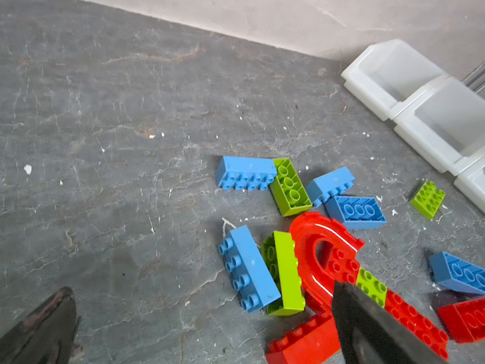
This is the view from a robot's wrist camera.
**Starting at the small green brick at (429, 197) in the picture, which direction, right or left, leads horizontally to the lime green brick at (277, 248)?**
left

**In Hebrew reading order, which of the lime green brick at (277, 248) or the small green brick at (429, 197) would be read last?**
the lime green brick

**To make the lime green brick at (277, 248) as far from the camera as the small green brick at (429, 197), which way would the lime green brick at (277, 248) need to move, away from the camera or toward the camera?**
away from the camera

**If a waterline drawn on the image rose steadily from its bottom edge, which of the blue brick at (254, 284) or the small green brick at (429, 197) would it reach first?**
the blue brick

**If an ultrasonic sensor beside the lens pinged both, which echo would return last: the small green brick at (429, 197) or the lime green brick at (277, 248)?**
the small green brick

